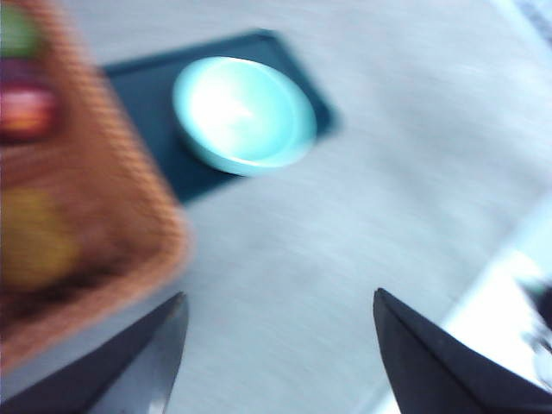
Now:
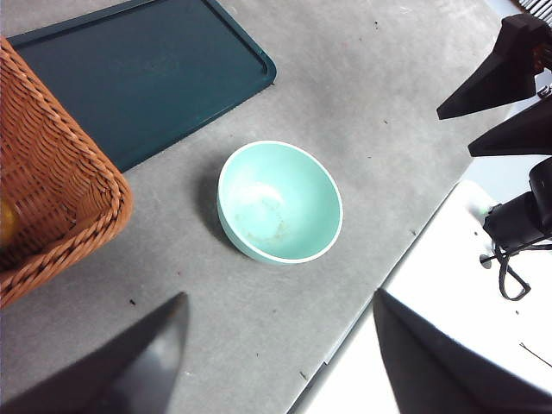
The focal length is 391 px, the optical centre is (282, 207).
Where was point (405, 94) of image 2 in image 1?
[467, 158]
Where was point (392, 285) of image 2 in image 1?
hidden
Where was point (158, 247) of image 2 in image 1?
[200, 292]
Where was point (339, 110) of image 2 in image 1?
[397, 168]
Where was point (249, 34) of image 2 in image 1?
[316, 82]
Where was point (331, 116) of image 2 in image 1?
[388, 173]
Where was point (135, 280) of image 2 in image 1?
hidden
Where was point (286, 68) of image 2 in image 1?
[349, 119]
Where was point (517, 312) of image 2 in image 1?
out of view
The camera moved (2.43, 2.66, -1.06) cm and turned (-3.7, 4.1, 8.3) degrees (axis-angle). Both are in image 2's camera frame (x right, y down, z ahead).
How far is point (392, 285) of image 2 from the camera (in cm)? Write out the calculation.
In image 1: hidden, so can't triangulate
Depth ≈ 42.6 cm
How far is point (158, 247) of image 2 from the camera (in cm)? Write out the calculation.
In image 1: (200, 292)
Lens distortion: small
Without the rotation = (200, 292) rotated by (3.7, -4.1, -8.3) degrees = (183, 280)
Parallax in y = 280 - 247 = 33 px
Pixels from centre = 280 - 207 = 73 px
Depth = (focal length × move down - pixels from centre × move ahead) / parallax = (391 × 2.66 - 73 × (-1.06)) / 33 = (1040.06 - (-77.38)) / 33 = 1117.44 / 33 = 33.9 cm
